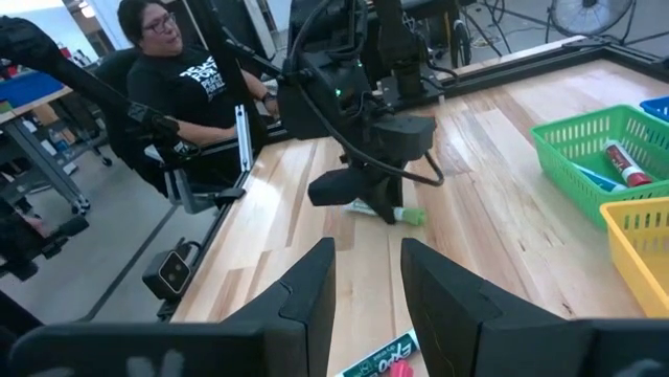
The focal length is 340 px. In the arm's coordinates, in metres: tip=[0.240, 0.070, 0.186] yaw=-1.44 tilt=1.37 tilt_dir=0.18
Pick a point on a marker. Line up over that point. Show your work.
Marker: at (395, 351)
Going straight down, the gripper lands: below the image
Offset right in the image ≈ -0.010 m
Offset up in the image ≈ 0.087 m
Image right, in the arm's axes = (cos(yaw), sin(yaw)) = (cos(-1.44), sin(-1.44)) = (0.130, -0.991)
Image up, in the arm's axes = (-sin(yaw), cos(yaw)) = (0.991, 0.130)
Move = offset right * image right + offset up * image up = -0.010 * (0.130, -0.991) + 0.087 * (0.991, 0.130) = (0.085, 0.021) m
New position = tip + move = (0.240, 0.070) + (0.085, 0.021) = (0.325, 0.091) m
Distance to move = sqrt(0.085^2 + 0.021^2) = 0.088 m
Lined up before moving (within 0.02 m)? 0.088 >= 0.02, so no
